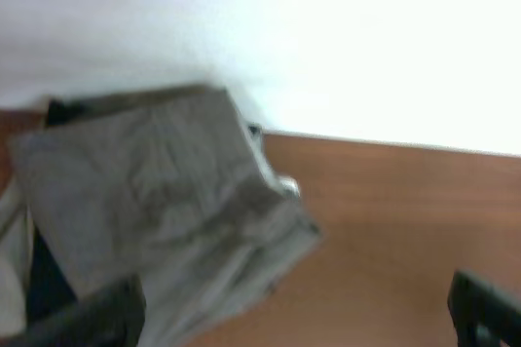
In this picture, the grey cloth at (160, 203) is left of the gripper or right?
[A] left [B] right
[A] left

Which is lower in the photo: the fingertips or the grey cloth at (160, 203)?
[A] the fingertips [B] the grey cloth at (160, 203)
[A] the fingertips

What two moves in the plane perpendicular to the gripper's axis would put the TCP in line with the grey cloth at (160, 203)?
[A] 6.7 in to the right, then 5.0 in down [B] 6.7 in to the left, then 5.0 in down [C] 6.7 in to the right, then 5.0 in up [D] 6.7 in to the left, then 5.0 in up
[B] 6.7 in to the left, then 5.0 in down

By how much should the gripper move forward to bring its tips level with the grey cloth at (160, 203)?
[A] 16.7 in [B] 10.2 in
[B] 10.2 in

